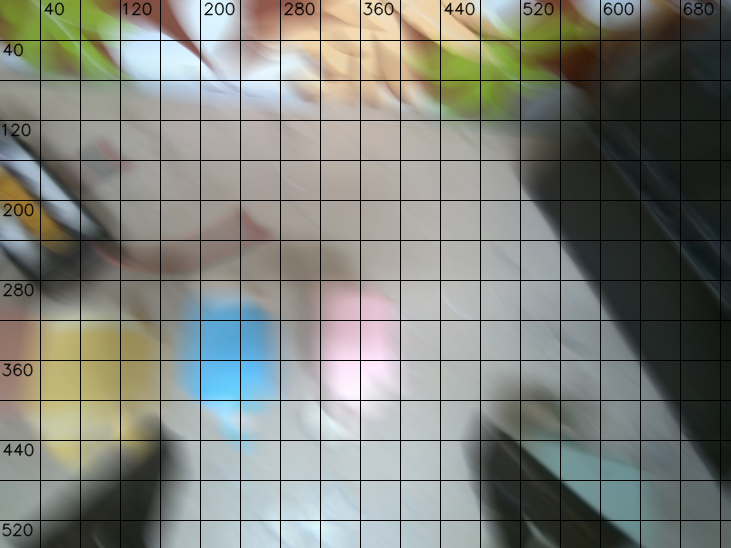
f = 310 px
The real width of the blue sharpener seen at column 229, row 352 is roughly 5.5 cm.
